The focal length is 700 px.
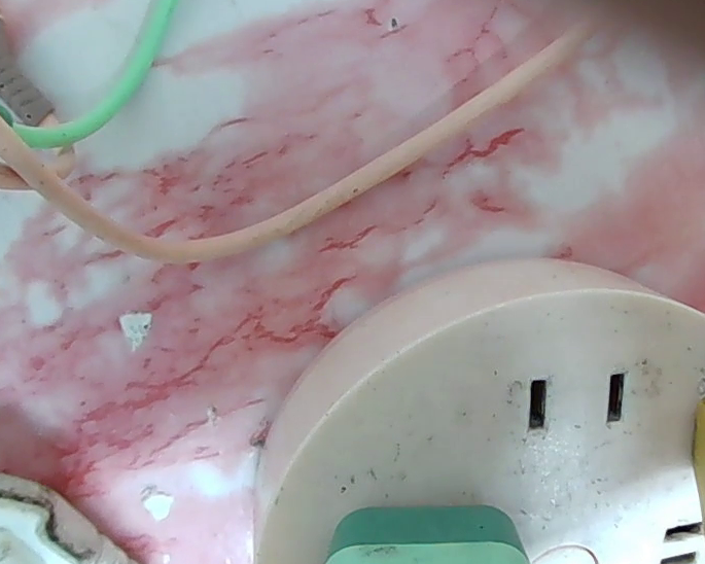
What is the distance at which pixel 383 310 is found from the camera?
0.12 meters

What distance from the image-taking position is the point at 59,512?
4.67 inches

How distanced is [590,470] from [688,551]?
0.03 m

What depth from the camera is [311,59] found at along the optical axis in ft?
0.38

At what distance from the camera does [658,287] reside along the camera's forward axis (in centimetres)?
12.6

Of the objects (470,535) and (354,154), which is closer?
(470,535)

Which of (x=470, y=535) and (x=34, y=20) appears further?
(x=34, y=20)

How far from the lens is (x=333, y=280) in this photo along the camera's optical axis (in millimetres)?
123

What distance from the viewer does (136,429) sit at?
127mm

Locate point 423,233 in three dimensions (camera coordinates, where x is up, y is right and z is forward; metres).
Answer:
(0.009, 0.012, 0.122)

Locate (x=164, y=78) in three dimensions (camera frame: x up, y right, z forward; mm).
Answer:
(35, -33, 114)

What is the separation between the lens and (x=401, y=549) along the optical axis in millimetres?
81

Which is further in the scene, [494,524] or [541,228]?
[541,228]

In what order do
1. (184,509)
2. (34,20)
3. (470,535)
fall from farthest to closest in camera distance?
(184,509) → (34,20) → (470,535)

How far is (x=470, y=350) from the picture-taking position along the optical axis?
9.5 centimetres

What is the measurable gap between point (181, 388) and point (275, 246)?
32mm

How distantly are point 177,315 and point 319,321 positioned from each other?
26 millimetres

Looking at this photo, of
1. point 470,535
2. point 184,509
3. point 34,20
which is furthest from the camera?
point 184,509

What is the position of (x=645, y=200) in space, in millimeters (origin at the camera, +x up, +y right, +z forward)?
(15, 55, 122)

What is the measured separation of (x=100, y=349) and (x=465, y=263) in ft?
0.23

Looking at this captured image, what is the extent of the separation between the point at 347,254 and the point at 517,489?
1.95 inches

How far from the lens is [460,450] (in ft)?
0.32
